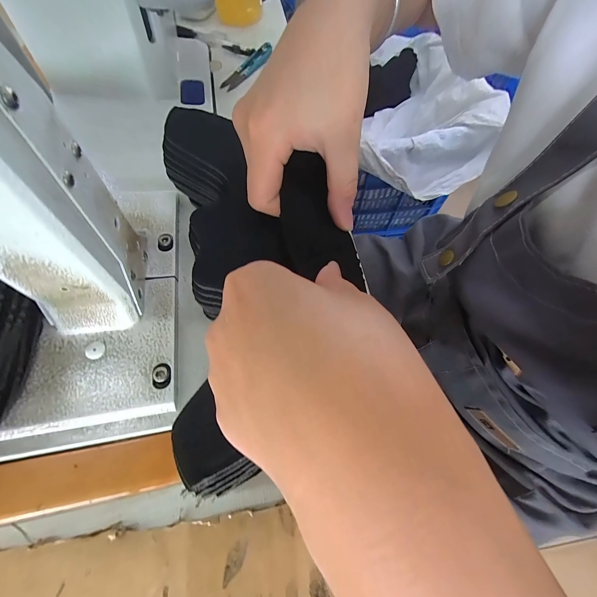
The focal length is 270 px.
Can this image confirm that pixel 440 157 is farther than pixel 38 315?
Yes

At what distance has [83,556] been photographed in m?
0.152

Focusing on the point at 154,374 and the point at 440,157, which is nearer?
the point at 154,374

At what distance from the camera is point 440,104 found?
0.645 meters

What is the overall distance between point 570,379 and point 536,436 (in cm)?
11.8

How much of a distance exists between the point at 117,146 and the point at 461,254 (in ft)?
1.539

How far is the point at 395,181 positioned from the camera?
1.867 feet

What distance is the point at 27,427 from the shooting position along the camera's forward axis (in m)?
0.163

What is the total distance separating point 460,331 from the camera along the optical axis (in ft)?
0.895

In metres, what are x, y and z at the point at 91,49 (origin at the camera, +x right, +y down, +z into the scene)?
(-0.284, -0.343, 0.370)

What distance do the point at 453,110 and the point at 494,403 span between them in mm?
655

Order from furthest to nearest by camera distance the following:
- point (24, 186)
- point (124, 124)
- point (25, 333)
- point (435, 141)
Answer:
point (435, 141) > point (124, 124) > point (25, 333) > point (24, 186)

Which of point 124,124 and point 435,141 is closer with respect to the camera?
point 124,124

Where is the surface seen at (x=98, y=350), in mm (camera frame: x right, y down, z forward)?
(-136, 36, 184)

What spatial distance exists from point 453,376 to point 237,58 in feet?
1.610

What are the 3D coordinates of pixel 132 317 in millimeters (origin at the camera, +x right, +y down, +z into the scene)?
(-118, 14, 192)

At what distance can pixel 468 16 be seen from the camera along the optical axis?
0.218 m

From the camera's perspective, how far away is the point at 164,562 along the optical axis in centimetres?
15.3

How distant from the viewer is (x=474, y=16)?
8.48 inches

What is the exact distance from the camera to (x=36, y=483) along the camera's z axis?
0.528 ft

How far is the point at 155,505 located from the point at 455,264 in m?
0.290

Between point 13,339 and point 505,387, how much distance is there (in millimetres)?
386

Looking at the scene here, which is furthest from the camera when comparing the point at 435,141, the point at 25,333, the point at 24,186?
the point at 435,141
